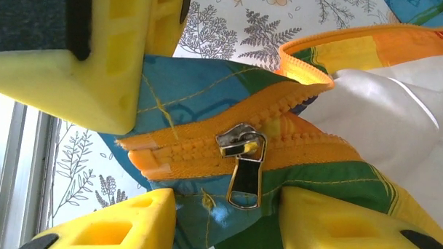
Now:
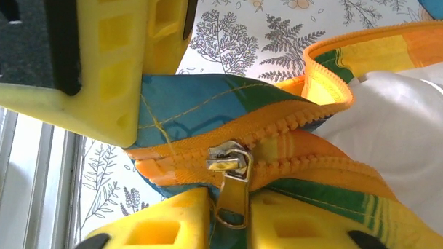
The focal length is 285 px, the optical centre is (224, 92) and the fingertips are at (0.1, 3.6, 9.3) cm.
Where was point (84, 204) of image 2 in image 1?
[57, 192]
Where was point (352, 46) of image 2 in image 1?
[326, 45]
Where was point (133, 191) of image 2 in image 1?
[109, 178]
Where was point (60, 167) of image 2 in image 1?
[31, 155]
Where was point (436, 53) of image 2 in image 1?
[402, 54]
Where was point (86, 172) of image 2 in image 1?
[60, 160]
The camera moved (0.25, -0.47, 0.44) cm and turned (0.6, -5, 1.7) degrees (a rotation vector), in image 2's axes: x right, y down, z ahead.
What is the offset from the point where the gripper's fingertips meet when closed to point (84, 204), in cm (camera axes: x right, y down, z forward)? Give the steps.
Match in image 1: (57, 192)
Lens distortion: small
Without the rotation = (57, 192) rotated by (-0.6, 5, -1.7) degrees = (91, 195)
Shift in y = 195 - 204 = -9 px, too small to triangulate
Depth: about 19.4 cm
Right of the camera = (x - centre x) * depth / focal length = (84 - 224) * 19.4 / 285 = -9.5 cm
Down from the camera = (y - centre y) * depth / focal length = (204 - 92) * 19.4 / 285 = 7.6 cm
From the fingertips = (right, down, depth) - fingertips = (-9.5, 7.6, 19.4) - (0.1, 3.6, 9.3) = (-9.6, 4.0, 10.1) cm
Is that point where the fingertips would close? no
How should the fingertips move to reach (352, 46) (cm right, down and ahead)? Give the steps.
Match in image 1: (326, 45)
Lens distortion: small
Without the rotation = (326, 45) rotated by (-0.6, 5, -1.7) degrees = (353, 43)
Shift in y = 43 - 46 = -3 px, too small to triangulate
Depth: about 21.9 cm
Right of the camera = (x - centre x) * depth / focal length = (352 - 224) * 21.9 / 285 = 9.8 cm
Down from the camera = (y - centre y) * depth / focal length = (46 - 92) * 21.9 / 285 = -3.5 cm
From the fingertips = (right, down, depth) - fingertips = (9.8, -3.5, 21.9) - (0.1, 3.6, 9.3) = (9.7, -7.1, 12.6) cm
Is that point where the fingertips would close? no
